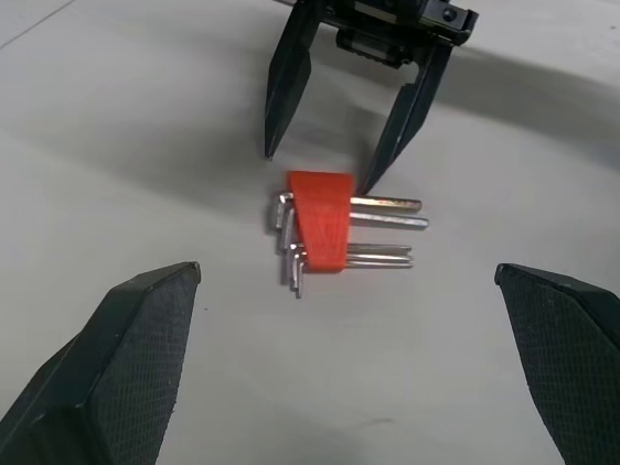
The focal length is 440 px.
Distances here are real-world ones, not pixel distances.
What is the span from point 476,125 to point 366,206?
93mm

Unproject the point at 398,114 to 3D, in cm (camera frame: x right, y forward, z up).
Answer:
(3.9, 19.3, 5.2)

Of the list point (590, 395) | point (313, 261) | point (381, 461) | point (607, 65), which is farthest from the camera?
point (607, 65)

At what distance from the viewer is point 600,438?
6.7 cm

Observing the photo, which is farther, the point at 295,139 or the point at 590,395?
the point at 295,139

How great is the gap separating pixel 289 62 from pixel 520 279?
0.497ft

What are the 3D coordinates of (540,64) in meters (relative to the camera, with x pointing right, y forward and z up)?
(0.157, 0.297, 0.115)

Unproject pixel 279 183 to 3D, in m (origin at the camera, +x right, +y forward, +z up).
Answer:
(-0.014, 0.203, 0.023)

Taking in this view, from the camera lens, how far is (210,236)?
0.597ft

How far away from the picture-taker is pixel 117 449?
0.061 metres

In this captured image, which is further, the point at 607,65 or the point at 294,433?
the point at 607,65

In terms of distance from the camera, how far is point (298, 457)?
0.416ft

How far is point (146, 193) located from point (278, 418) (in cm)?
11.4

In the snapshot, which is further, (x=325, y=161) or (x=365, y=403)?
(x=325, y=161)

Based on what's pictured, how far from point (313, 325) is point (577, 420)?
99 mm

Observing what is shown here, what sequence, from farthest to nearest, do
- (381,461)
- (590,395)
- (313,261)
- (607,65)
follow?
(607,65)
(313,261)
(381,461)
(590,395)

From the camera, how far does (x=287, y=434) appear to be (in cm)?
13.1

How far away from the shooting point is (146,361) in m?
0.071

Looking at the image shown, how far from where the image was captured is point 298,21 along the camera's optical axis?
203 mm

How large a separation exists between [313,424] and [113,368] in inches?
3.54

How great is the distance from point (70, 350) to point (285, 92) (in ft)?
0.538

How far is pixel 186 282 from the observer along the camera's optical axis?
0.314 feet

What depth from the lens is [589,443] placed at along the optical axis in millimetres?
69
